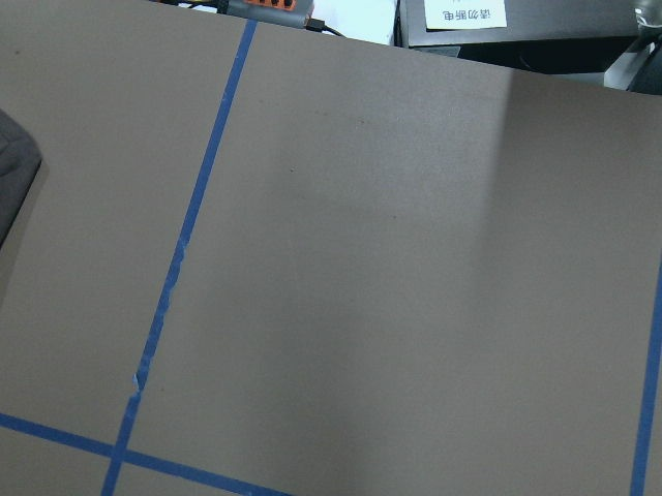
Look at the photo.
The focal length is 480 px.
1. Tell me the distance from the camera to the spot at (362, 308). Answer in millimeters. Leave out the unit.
401
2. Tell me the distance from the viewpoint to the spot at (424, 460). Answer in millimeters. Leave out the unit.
376
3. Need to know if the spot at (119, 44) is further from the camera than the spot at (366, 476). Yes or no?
Yes.
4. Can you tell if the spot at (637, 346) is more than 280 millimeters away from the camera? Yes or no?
Yes.
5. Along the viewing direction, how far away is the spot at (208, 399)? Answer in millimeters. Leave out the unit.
392
